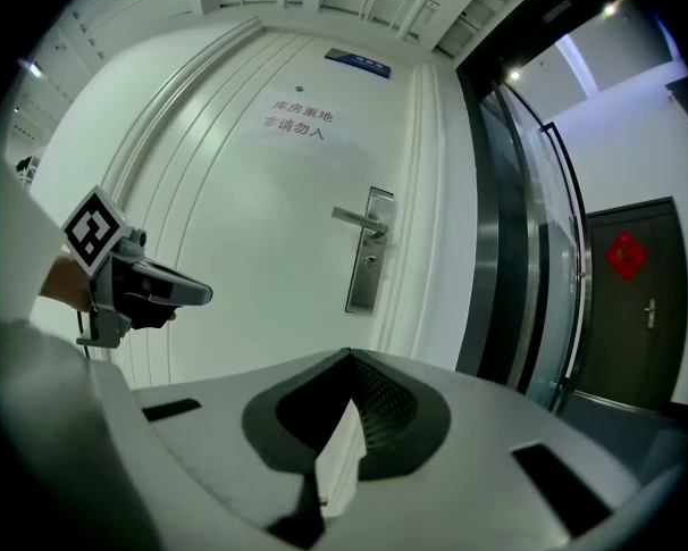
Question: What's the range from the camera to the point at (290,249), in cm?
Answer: About 39.5cm

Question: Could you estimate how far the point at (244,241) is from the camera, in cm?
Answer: About 37.1cm

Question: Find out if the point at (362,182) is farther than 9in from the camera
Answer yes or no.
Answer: Yes

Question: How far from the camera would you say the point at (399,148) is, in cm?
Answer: About 46.0cm

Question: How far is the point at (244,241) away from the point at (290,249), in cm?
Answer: About 11.1cm

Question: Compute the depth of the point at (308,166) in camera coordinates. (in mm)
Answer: About 403mm

